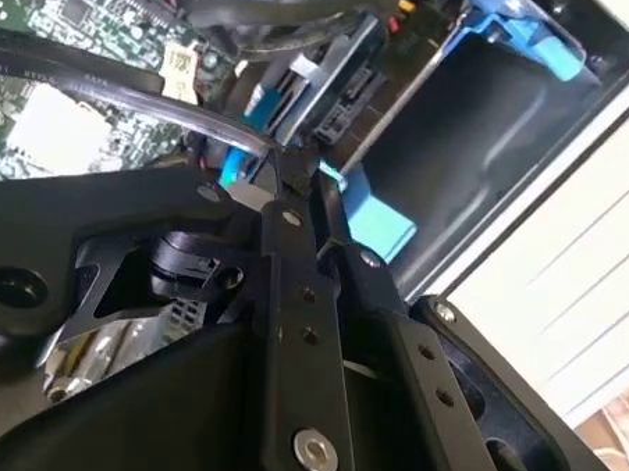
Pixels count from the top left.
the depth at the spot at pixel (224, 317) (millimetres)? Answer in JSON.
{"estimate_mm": 100}
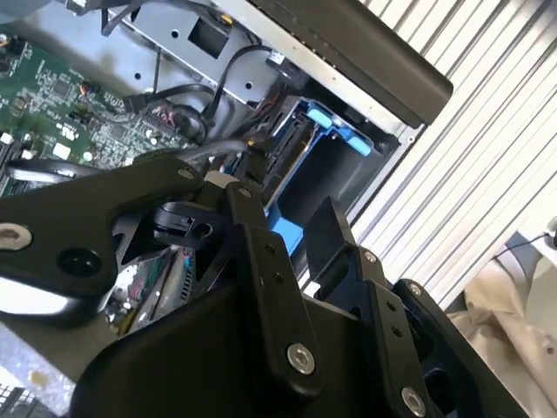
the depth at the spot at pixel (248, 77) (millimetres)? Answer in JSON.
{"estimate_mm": 254}
